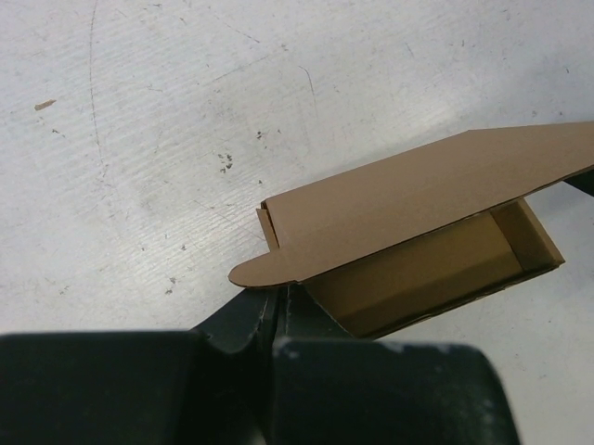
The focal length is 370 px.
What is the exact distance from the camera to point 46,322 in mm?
203

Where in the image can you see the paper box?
[408, 199]

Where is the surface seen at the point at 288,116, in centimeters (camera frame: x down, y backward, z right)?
(-6.7, -22.1, -0.4)

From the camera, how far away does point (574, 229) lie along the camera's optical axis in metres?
0.227

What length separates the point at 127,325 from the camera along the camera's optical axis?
8.11 inches

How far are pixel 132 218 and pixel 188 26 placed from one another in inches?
4.78

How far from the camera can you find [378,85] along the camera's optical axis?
226 mm

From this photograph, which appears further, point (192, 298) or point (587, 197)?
point (587, 197)

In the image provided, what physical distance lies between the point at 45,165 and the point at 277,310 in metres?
0.191

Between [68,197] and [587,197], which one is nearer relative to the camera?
[68,197]

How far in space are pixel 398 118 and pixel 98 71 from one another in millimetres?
183

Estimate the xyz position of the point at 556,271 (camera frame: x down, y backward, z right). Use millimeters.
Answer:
(28, -225, 163)

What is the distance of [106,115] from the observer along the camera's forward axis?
0.214 m

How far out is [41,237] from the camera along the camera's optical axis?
206 mm

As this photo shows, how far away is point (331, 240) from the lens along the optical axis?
0.114 metres

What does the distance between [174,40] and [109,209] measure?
11.0 centimetres

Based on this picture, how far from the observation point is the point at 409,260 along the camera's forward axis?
7.89 inches
